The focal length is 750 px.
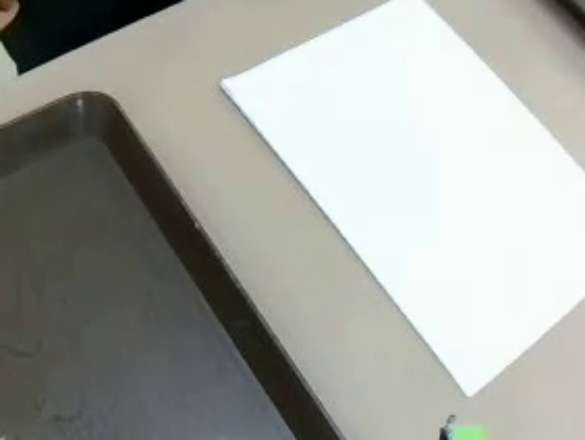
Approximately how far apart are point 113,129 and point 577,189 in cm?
37.1

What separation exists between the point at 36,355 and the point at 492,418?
306 millimetres

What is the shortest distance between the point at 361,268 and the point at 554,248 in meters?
0.160

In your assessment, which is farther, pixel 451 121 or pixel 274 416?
pixel 451 121

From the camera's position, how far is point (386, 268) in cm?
52.5

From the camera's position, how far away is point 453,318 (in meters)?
0.517

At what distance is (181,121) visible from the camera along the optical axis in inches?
21.76

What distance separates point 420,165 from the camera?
57.1cm

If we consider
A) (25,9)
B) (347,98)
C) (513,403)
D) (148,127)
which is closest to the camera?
(513,403)

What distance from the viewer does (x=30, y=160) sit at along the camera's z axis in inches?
20.17

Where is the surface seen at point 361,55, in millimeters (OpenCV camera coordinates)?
(59, -136, 611)

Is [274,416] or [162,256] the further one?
[162,256]

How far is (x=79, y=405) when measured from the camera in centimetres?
44.1

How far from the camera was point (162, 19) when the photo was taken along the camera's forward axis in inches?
23.46

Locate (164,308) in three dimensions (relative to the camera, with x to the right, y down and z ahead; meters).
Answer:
(-0.082, 0.058, 0.480)

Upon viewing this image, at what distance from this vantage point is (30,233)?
48.8cm

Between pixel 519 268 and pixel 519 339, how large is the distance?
5.6 centimetres

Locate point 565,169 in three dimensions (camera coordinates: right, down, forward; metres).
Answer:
(0.227, -0.042, 0.594)

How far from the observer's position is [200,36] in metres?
0.594

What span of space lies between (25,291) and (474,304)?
1.017 ft

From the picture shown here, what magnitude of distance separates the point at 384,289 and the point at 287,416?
11.6cm

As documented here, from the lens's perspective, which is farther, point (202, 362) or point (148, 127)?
point (148, 127)

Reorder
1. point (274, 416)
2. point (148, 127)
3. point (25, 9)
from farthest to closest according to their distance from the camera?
point (25, 9) → point (148, 127) → point (274, 416)
